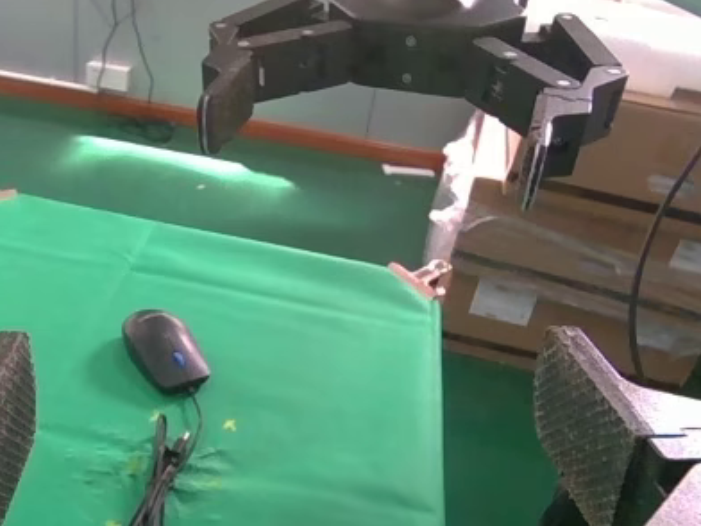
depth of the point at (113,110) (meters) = 2.8
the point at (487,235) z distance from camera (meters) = 1.7
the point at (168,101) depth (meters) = 2.8
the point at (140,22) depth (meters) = 2.7
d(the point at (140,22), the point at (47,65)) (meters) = 0.4
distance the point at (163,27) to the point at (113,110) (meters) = 0.4
